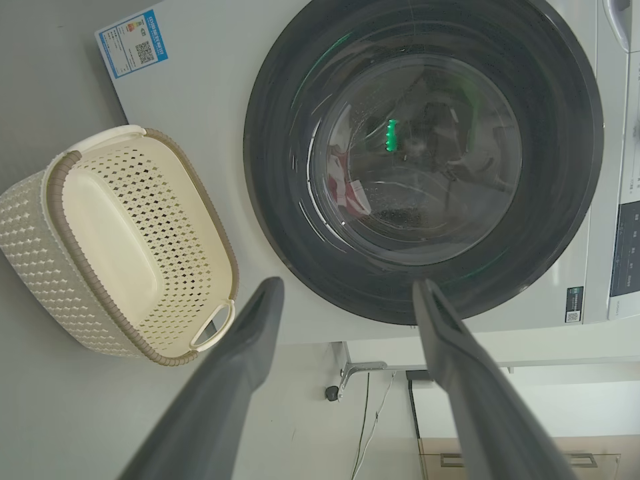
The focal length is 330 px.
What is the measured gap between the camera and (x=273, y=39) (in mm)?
419

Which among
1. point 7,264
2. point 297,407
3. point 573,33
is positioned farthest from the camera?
point 297,407

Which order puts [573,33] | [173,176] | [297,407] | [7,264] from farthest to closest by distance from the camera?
1. [297,407]
2. [173,176]
3. [7,264]
4. [573,33]

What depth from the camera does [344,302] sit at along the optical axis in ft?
1.620

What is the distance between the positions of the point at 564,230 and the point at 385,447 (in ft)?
6.952

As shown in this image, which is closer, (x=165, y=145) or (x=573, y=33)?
(x=573, y=33)

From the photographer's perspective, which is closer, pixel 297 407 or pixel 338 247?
pixel 338 247

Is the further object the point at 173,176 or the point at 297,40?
the point at 173,176

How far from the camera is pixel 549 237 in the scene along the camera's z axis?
0.393 meters

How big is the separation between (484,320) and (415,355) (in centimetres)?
82.5

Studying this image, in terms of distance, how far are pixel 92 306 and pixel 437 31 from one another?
480mm

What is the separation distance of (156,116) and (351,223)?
0.332 meters

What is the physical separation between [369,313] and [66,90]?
20.83 inches

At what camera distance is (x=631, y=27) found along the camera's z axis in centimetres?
31.8

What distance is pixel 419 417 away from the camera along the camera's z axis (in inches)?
124.08

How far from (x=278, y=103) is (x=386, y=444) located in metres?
2.282

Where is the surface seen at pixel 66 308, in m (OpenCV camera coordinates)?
(-0.256, 0.069, 0.350)

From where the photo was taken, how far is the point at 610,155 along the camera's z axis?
0.368m

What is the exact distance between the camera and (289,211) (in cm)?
47.2

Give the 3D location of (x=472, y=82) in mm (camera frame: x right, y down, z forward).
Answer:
(195, -203, 398)

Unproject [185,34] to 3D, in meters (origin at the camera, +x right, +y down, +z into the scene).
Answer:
(-0.181, -0.276, 0.446)

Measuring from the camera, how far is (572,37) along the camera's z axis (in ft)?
1.033

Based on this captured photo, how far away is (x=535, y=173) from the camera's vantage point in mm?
392
